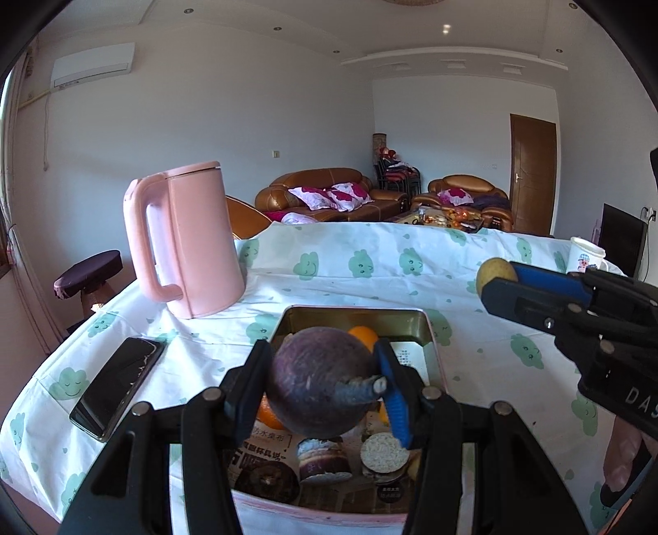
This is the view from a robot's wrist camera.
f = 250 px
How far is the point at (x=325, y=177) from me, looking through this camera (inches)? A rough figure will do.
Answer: 120
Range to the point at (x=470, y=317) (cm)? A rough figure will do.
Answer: 29
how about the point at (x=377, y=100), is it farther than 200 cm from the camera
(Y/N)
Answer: Y.
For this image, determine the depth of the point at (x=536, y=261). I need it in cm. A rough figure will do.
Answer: 40
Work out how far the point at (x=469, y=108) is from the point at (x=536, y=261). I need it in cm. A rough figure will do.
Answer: 432
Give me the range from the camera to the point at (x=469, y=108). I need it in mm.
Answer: 2935
